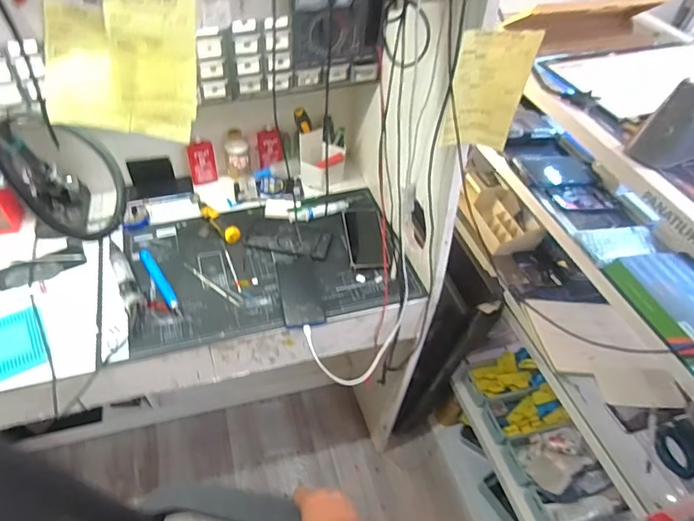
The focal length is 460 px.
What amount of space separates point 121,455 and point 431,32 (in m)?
1.371

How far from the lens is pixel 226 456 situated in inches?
53.07

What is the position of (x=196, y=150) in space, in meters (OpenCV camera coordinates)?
(-0.329, -0.235, 0.972)

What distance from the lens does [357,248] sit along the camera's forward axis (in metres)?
1.207

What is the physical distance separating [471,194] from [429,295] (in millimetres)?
459

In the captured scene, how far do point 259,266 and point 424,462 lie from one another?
2.898 ft

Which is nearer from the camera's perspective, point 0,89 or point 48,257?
point 0,89

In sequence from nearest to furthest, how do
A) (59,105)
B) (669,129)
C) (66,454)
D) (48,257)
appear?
(59,105) < (669,129) < (48,257) < (66,454)

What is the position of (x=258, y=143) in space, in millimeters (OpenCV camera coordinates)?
(-201, -257, 1015)

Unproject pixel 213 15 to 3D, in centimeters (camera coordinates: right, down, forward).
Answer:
(-16.7, -29.8, 56.6)

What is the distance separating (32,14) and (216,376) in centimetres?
59.4

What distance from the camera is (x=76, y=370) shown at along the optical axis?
27.06 inches

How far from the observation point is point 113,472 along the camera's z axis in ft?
4.156

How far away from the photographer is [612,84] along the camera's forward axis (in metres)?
0.892

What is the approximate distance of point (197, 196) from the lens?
0.990 m

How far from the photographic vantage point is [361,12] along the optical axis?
1.955 ft

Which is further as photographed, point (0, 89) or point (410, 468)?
point (410, 468)

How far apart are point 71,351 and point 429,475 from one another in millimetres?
1079

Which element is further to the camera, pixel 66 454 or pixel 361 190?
pixel 66 454

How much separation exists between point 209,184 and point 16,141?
0.383m

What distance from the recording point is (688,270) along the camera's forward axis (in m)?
0.781

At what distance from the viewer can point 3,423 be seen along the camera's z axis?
69.1 centimetres

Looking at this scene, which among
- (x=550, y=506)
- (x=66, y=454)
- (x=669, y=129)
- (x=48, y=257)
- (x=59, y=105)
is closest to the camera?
(x=59, y=105)
